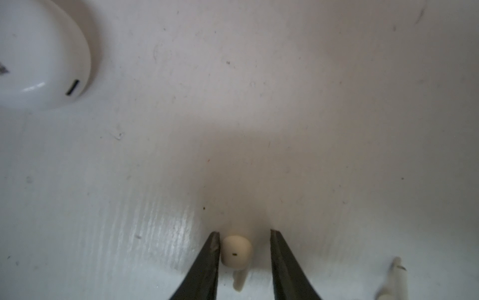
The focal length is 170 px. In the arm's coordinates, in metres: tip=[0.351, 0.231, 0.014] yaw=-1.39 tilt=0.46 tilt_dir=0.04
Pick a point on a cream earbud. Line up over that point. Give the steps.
Cream earbud: at (236, 253)
Spot straight below the gripper: (244, 242)
Error right in the image ≈ -0.005 m
Error up in the image ≈ -0.004 m
Image right, in the arm's axes = (cos(yaw), sin(yaw)) = (cos(-1.39), sin(-1.39)) = (0.180, -0.984)
Image up, in the arm's axes = (-sin(yaw), cos(yaw)) = (0.984, 0.180)
Move = error right * image right + error up * image up = -0.005 * (0.180, -0.984) + (-0.004) * (0.984, 0.180) = (-0.005, 0.004) m
Goal = tip + move = (0.351, 0.231) + (-0.005, 0.004) = (0.346, 0.235) m
Distance to move = sqrt((-0.005)^2 + 0.004^2) = 0.006 m
Lined up before moving (within 0.02 m)? 0.006 < 0.02, so yes
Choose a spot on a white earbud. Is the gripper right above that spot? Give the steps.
White earbud: at (394, 275)
Spot straight below the gripper: (244, 242)
Error right in the image ≈ 0.094 m
Error up in the image ≈ -0.023 m
Image right, in the arm's axes = (cos(yaw), sin(yaw)) = (cos(-1.39), sin(-1.39)) = (0.180, -0.984)
Image up, in the arm's axes = (-sin(yaw), cos(yaw)) = (0.984, 0.180)
Move = error right * image right + error up * image up = 0.094 * (0.180, -0.984) + (-0.023) * (0.984, 0.180) = (-0.006, -0.097) m
Goal = tip + move = (0.351, 0.231) + (-0.006, -0.097) = (0.345, 0.134) m
Distance to move = sqrt((-0.006)^2 + (-0.097)^2) = 0.097 m
Lined up (within 0.02 m)? 0.097 >= 0.02, so no
